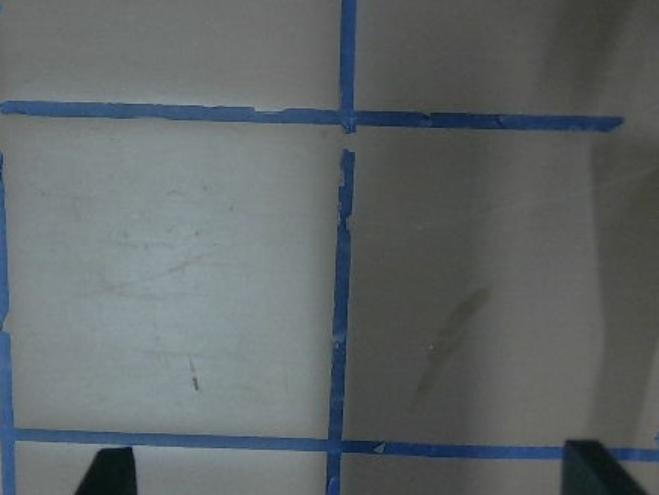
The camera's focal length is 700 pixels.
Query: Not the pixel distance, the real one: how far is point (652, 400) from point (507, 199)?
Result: 18.4 cm
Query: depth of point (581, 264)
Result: 49.9 cm
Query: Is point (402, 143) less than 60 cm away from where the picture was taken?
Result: yes
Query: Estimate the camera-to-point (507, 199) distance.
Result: 48.7 cm
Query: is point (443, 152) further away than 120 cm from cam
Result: no
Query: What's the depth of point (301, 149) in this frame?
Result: 47.4 cm
